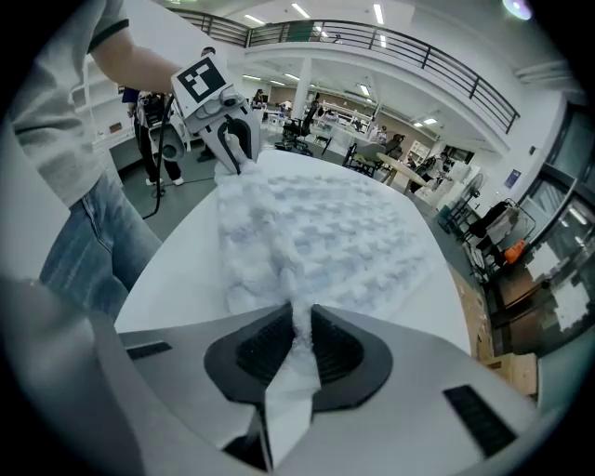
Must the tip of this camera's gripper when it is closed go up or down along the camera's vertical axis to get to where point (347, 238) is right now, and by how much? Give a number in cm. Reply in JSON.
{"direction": "up", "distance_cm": 5.0}

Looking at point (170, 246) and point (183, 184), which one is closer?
point (170, 246)

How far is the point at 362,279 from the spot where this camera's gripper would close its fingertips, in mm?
119

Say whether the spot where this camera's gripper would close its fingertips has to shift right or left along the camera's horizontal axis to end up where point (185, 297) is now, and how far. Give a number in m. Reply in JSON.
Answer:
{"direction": "left", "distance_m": 0.121}

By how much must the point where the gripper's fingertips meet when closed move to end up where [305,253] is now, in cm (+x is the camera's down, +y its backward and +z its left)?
(-3.0, -8.3, -1.4)

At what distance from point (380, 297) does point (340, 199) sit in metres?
0.213

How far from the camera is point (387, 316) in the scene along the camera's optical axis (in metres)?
0.157

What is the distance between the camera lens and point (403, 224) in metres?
0.315

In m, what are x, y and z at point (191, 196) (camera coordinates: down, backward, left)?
(-0.465, -1.364, 1.276)

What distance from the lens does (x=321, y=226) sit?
0.753ft

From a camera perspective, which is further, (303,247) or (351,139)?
(351,139)

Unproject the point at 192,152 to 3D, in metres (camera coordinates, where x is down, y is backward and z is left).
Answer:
(-1.573, -2.026, 2.022)

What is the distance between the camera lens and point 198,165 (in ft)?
5.805

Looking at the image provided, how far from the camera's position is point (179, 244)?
0.527 feet

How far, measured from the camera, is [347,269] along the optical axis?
0.186m

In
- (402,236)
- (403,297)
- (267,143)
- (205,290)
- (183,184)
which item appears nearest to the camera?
(205,290)

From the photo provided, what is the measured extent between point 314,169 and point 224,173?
255 mm

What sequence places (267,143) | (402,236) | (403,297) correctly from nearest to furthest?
1. (403,297)
2. (402,236)
3. (267,143)

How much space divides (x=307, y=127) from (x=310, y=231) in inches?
135.90

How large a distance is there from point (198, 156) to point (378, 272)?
9.830ft

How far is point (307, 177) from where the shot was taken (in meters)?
0.331

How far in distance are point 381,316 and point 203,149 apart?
3385mm

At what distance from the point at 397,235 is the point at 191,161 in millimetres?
2859

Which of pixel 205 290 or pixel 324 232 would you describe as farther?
pixel 324 232

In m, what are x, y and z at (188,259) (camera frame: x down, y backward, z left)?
(0.030, -0.151, 0.144)

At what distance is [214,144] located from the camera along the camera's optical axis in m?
0.184

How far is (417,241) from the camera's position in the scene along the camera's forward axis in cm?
28.8
